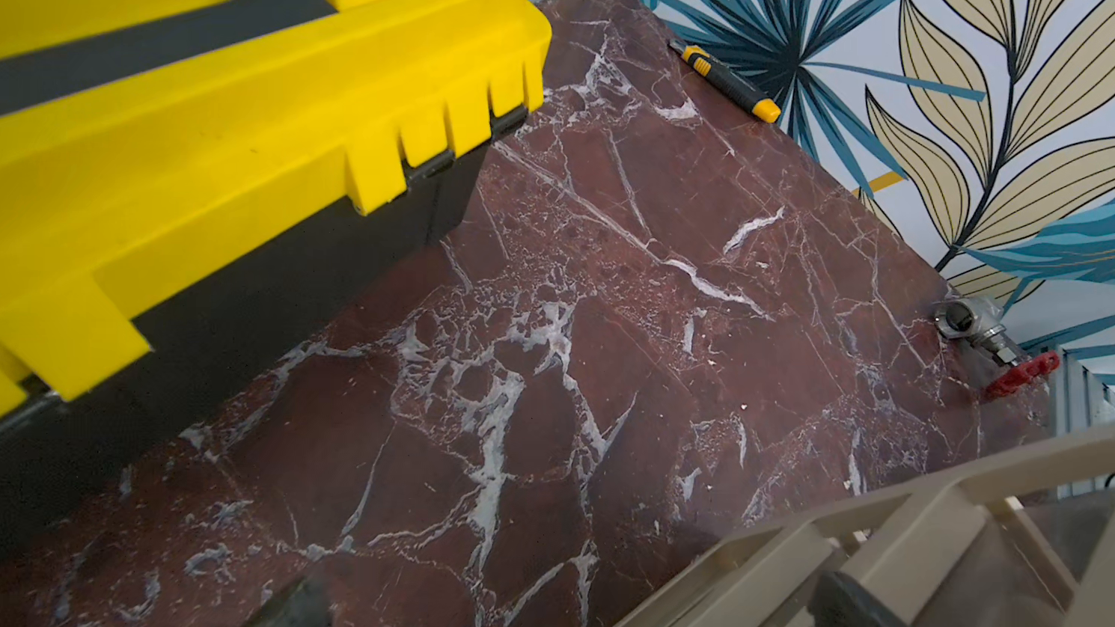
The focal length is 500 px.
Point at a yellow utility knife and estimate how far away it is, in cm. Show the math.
Location: (725, 82)
Edges: (670, 41), (778, 118)
Size in pixels = sqrt((778 - 670)**2 + (118 - 41)**2) = 133 px
Actual size ~ 15.9 cm
Distance from the camera = focal length * actual size / size in pixels = 500 * 15.9 / 133 = 59.8 cm
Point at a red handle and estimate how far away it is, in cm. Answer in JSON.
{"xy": [1023, 375], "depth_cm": 50.4}
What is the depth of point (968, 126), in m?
0.568
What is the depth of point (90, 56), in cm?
13.2
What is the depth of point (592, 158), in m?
0.468
